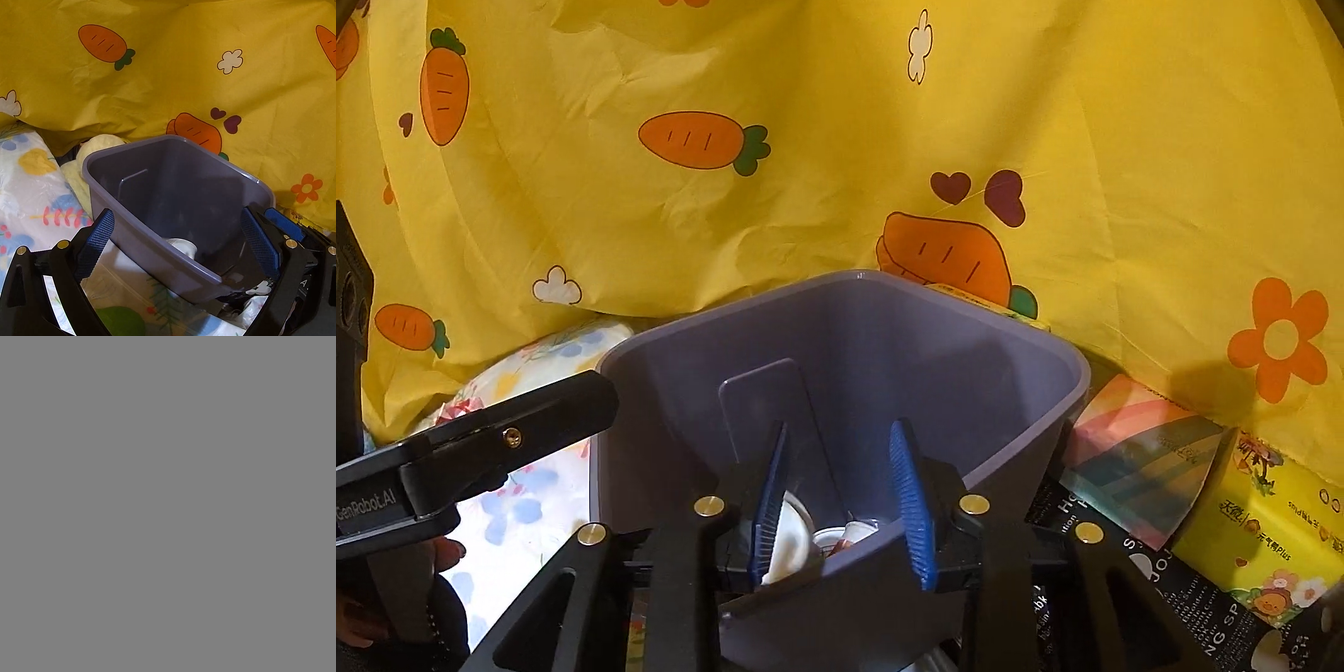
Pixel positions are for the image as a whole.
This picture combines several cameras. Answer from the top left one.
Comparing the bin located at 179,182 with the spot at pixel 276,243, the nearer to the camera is the spot at pixel 276,243.
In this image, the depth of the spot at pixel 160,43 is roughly 357mm.
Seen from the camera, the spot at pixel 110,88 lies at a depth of 396mm.
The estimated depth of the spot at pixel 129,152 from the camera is 246mm.
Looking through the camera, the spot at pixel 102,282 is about 143mm away.
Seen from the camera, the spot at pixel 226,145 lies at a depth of 408mm.
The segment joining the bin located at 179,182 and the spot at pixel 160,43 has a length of 365mm.
